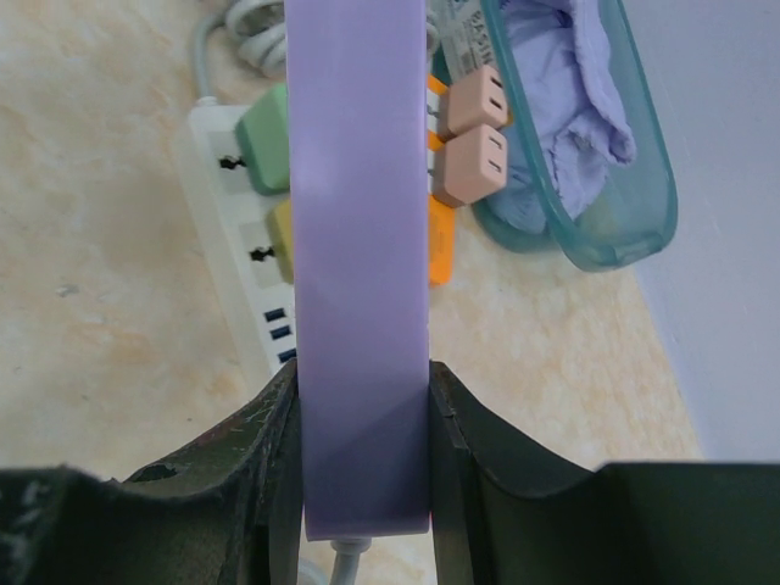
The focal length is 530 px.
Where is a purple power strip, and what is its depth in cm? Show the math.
Position in the image: (355, 57)
Opposite edges: (294, 270), (426, 267)
Apparent size = sqrt((426 - 294)^2 + (270 - 267)^2) = 132 px
Physical size ≈ 2.9 cm
Distance = focal length * physical size / apparent size = 530 * 2.9 / 132 = 11.6 cm
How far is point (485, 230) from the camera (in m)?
0.441
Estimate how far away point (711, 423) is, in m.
0.642
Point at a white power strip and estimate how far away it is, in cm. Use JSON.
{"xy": [229, 210], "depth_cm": 26.2}
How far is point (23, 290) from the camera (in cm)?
22.5
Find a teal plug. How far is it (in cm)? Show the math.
Position in the image: (262, 128)
Opposite edges: (260, 98), (264, 194)
Apparent size = sqrt((264 - 260)^2 + (194 - 98)^2) = 96 px
Physical size ≈ 4.6 cm
Distance = focal length * physical size / apparent size = 530 * 4.6 / 96 = 25.4 cm
